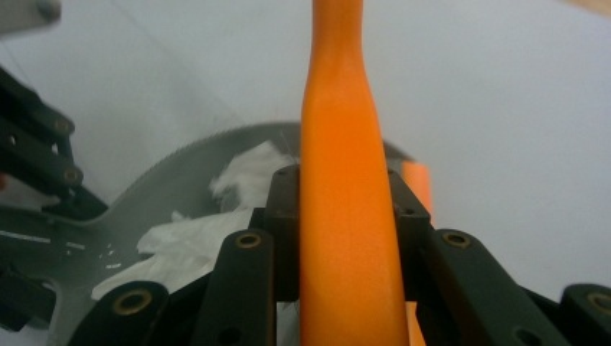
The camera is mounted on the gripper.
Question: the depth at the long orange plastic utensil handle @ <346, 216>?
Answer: 7.5 centimeters

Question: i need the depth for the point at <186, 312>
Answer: 6.4 centimeters

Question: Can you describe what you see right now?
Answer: A black gripper is holding a long orange object above a grey, pan-like container with crumpled white material in it, on a pale surface.

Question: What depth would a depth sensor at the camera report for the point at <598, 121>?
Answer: 20.7 centimeters

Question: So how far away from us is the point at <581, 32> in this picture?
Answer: 25.8 centimeters

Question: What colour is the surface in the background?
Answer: It's a pale whitish grey.

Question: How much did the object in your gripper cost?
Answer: I can't tell its price from what I see.

